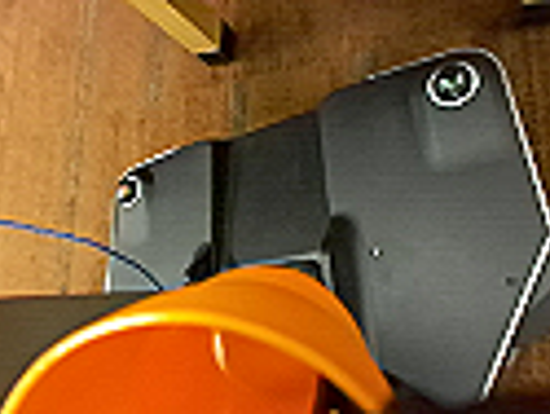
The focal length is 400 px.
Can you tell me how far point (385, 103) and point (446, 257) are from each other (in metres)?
0.201

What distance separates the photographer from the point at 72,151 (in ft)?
4.229

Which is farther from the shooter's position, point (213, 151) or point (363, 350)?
point (213, 151)

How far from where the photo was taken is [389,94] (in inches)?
19.17

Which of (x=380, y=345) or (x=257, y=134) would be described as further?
(x=257, y=134)

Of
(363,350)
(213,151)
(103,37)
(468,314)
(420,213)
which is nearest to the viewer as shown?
(363,350)

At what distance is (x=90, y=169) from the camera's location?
4.042 ft

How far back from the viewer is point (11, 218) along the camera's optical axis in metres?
1.403

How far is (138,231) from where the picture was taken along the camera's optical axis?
0.678m

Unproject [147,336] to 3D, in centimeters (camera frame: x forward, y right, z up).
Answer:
(14.5, -4.5, -4.7)

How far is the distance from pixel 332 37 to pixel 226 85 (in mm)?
290

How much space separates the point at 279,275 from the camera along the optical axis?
150 millimetres

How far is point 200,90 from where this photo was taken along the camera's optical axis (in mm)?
1052

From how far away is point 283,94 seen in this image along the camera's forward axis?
916 mm

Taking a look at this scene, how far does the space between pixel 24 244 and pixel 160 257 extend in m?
0.952

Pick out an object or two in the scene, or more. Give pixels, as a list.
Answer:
- orange bowl (213, 354)

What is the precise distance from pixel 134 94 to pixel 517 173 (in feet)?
3.508

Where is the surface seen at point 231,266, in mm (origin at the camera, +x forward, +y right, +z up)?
(587, -64, -87)
